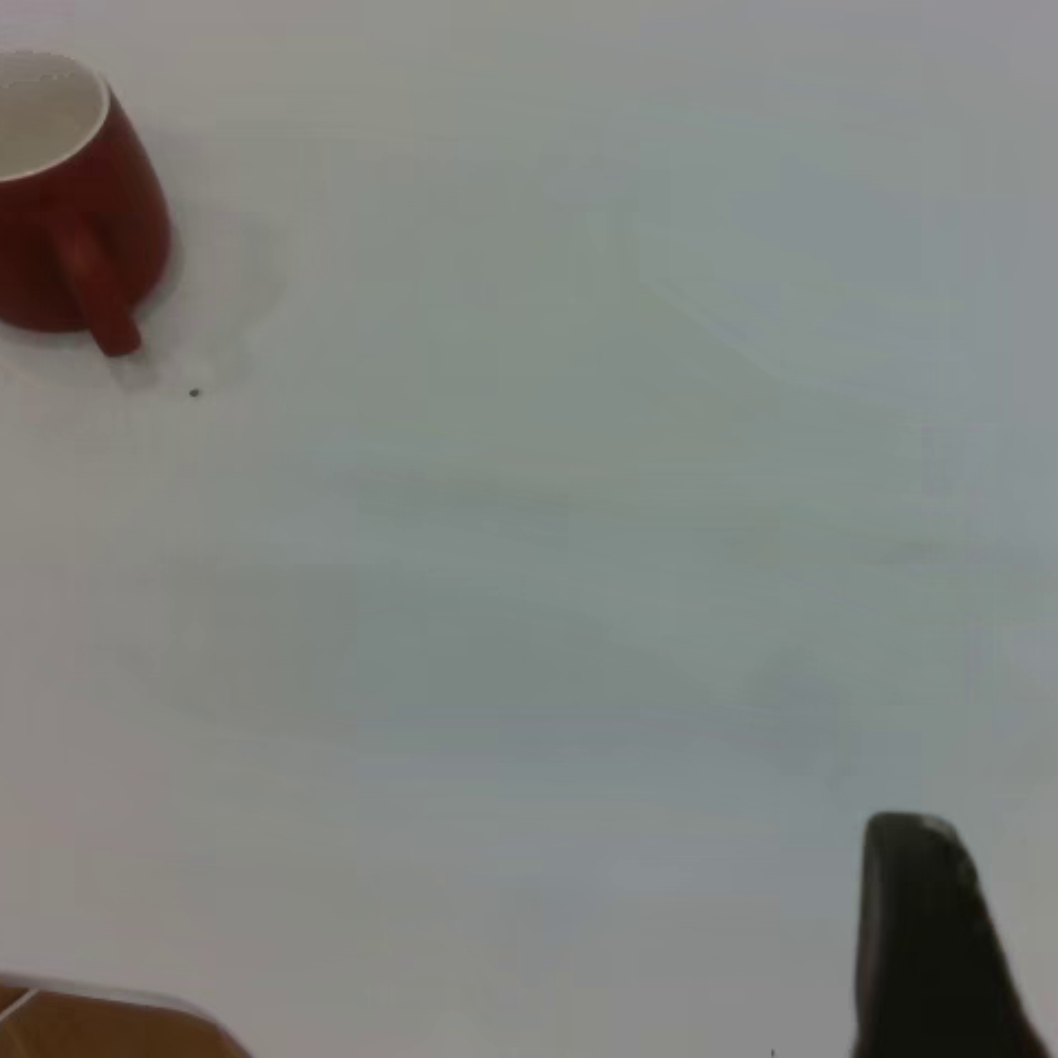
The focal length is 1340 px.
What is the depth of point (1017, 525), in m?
0.533
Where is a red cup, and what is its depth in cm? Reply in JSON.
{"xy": [49, 199], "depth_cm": 51.2}
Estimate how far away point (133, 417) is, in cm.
55.0
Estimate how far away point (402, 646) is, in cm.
50.1
